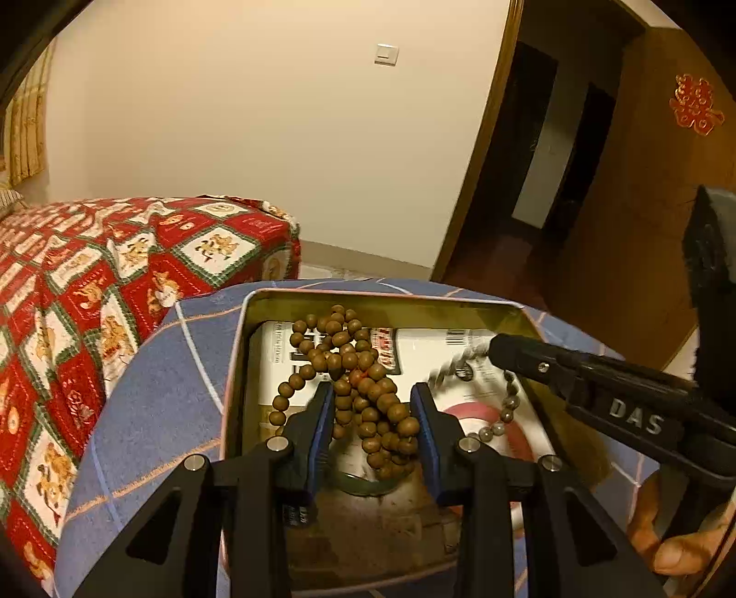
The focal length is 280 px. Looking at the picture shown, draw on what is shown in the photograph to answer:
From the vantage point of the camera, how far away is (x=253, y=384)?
153 mm

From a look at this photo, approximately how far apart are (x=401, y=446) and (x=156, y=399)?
0.458 ft

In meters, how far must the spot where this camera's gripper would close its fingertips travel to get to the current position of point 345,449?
0.04

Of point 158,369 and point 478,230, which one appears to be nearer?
point 158,369

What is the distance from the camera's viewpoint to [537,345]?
125mm

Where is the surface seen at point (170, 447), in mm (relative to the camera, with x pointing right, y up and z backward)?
(-107, -70, -111)

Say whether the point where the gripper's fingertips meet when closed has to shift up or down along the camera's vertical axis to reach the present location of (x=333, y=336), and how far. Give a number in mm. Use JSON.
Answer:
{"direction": "up", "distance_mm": 25}

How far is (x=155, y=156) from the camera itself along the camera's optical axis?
3.313ft

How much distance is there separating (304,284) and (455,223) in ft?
3.80

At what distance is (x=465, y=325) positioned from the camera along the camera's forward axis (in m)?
0.21

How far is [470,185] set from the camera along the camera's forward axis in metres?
1.10

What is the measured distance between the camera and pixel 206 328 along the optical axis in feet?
0.57

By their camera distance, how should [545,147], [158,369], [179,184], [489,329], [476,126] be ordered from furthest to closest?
[545,147] → [179,184] → [476,126] → [489,329] → [158,369]

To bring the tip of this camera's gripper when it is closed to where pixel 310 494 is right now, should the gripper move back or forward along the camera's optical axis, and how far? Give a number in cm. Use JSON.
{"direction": "back", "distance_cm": 6.6}

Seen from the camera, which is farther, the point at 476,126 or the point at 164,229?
the point at 476,126

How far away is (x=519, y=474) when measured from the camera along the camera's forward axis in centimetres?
6.5

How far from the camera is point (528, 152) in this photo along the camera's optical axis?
2183 millimetres

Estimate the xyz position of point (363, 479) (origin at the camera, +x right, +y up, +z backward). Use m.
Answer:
(-0.004, -0.081, -0.125)

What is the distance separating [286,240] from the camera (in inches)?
15.64

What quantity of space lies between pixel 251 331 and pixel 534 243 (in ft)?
10.22

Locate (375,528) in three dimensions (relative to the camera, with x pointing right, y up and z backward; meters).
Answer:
(0.002, -0.105, -0.111)

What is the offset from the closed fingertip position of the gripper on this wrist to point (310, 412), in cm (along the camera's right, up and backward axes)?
(-2.2, 0.0, 3.2)

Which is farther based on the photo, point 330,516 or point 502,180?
point 502,180

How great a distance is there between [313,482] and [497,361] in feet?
0.37

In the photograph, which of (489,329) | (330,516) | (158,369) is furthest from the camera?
(489,329)

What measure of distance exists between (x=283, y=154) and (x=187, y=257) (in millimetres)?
1058

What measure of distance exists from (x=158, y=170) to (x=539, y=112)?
3178 millimetres
